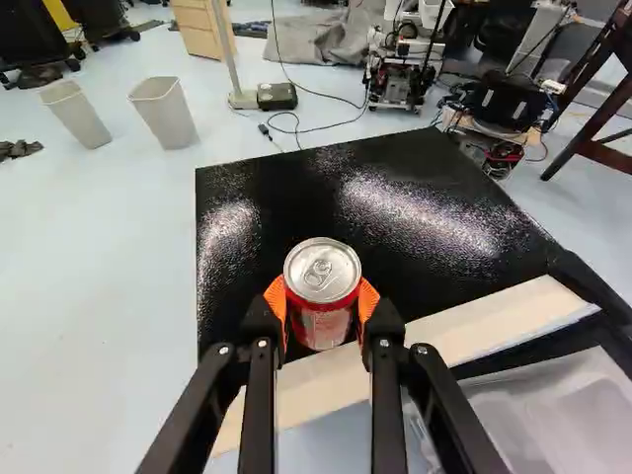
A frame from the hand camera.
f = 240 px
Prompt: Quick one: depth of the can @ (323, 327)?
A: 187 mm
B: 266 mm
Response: A

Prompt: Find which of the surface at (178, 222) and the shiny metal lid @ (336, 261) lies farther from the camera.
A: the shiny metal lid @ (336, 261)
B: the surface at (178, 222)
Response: B

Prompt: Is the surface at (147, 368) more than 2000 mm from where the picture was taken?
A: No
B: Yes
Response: A

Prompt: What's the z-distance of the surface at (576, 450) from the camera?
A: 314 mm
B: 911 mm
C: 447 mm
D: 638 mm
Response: A

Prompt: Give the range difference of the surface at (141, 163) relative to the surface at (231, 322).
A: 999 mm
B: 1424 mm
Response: B

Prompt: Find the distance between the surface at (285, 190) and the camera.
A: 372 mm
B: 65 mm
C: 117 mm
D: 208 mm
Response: A

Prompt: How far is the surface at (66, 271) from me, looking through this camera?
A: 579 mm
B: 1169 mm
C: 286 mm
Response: B

